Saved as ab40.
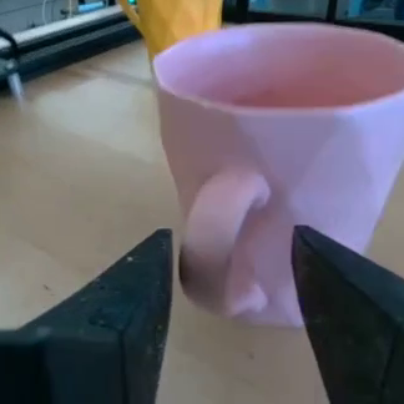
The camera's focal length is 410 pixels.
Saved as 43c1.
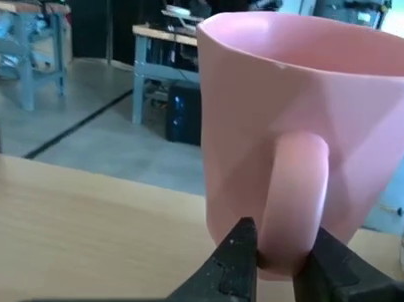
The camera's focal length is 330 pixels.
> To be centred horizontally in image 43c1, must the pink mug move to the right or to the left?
left
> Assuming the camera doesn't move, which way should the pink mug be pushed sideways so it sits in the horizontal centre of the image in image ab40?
left
